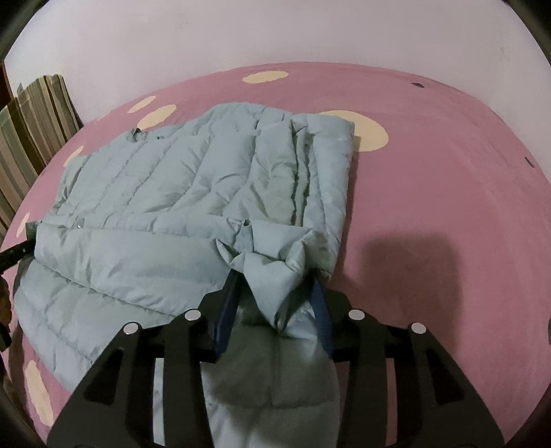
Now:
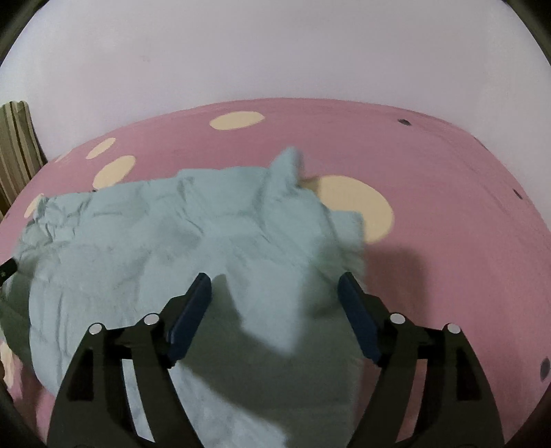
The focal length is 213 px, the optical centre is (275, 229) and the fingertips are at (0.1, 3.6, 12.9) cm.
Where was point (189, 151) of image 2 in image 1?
[224, 98]
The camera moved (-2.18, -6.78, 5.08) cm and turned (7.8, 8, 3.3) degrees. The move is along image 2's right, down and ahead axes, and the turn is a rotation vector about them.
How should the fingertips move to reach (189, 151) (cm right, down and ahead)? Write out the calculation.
Match in image 1: (224, 98)
Lens distortion: too large to triangulate
Estimated depth: about 28.1 cm
Right of the camera: about -12.7 cm
Down from the camera: about -11.4 cm
Offset = (right, down, depth) - fingertips = (-12.7, -11.4, 28.1) - (0.1, 3.6, 12.9) = (-12.8, -15.0, 15.2) cm
Between the fingers? no
